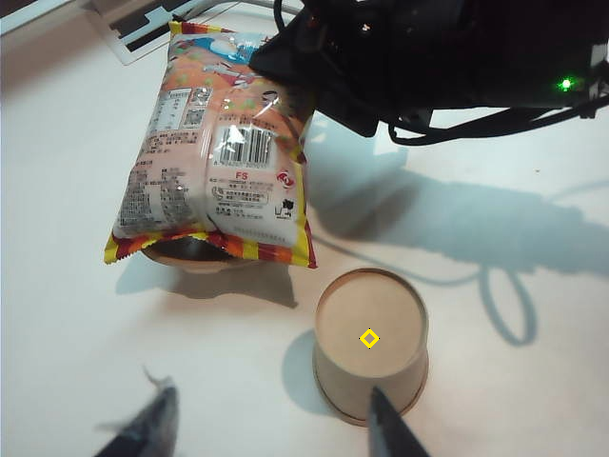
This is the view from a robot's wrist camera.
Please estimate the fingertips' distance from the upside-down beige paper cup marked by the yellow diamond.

0.110 meters

